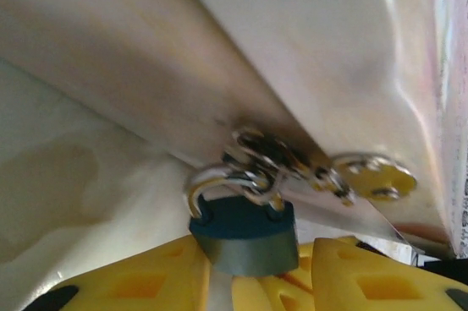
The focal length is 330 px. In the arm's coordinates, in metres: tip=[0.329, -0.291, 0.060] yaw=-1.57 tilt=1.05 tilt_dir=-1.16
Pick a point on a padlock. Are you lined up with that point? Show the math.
Padlock: pixel (245, 237)
Where the gripper would land, going straight down: (155, 222)
Offset right in the image ≈ -0.018 m (measured parallel to the ground, though from here the point appears right of the landing spot)
Offset up in the image ≈ 0.013 m (measured parallel to the ground, though from here the point appears below the landing spot)
Image right, in the arm's axes = (cos(yaw), sin(yaw)) = (cos(-1.57), sin(-1.57)) = (0.001, -1.000)
Image up, in the arm's axes = (-sin(yaw), cos(yaw)) = (1.000, 0.001)
Move = offset right × image right + offset up × image up = -0.018 × (0.001, -1.000) + 0.013 × (1.000, 0.001) = (0.013, 0.018) m
Target = tip + move = (0.329, -0.291) + (0.013, 0.018) = (0.342, -0.273) m
Length of the move = √(0.013² + 0.018²) = 0.022 m
Lined up (within 0.02 m)? 0.022 ≥ 0.02, so no
